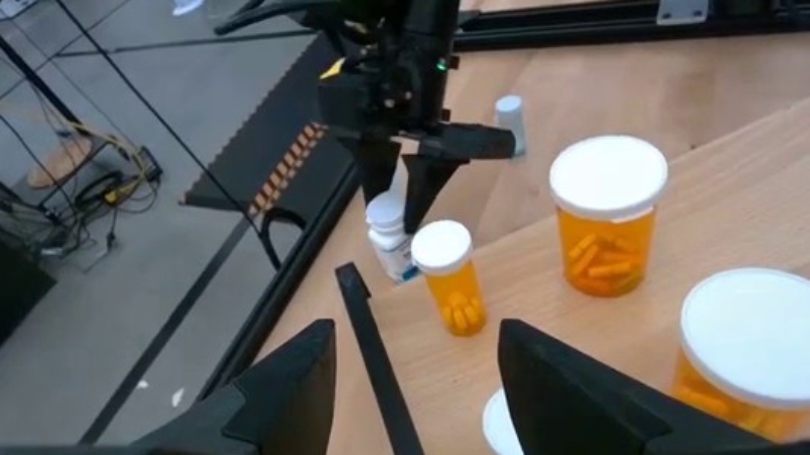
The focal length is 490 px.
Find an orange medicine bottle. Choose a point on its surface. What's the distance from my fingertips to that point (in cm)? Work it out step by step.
Where the fingertips would meet: pixel (426, 342), depth ≈ 11.0 cm
Orange medicine bottle: pixel (609, 170), depth ≈ 20.0 cm
Ahead = object depth - fingertip depth = 20.0 - 11.0 = 9.0 cm
Right of the fingertips ≈ 8.3 cm
Down from the fingertips ≈ -5.4 cm
Straight-line distance = sqrt(ahead^2 + right^2 + down^2) = sqrt(9.0^2 + 8.3^2 + (-5.4)^2) = 13.4 cm
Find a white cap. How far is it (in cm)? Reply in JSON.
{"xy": [769, 329], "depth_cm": 14.2}
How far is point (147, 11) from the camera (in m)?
4.557
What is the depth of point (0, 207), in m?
2.592
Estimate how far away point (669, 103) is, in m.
0.511
